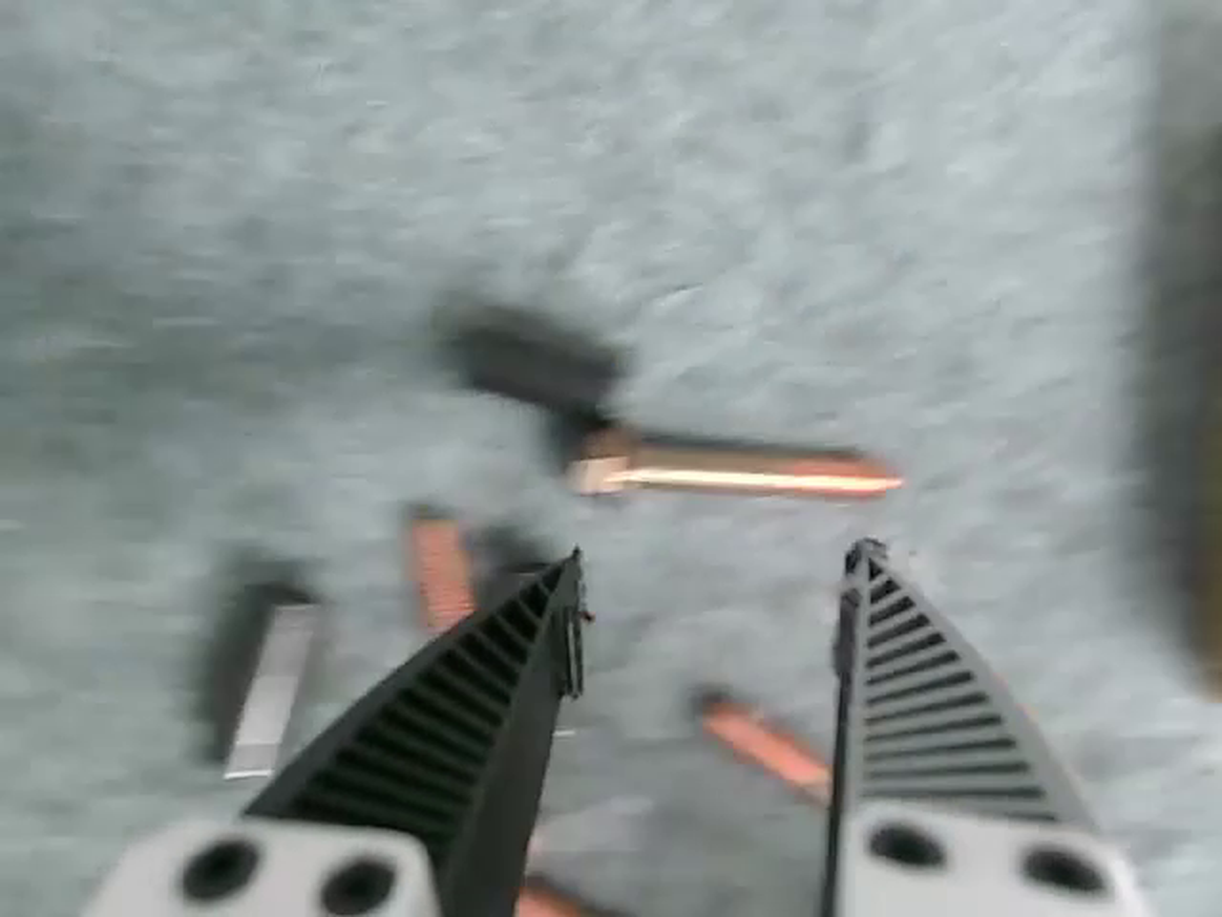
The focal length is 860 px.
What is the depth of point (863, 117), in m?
0.21
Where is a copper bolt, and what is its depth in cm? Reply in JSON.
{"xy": [617, 459], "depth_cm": 18.4}
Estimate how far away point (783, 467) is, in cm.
19.5
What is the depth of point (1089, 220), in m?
0.22
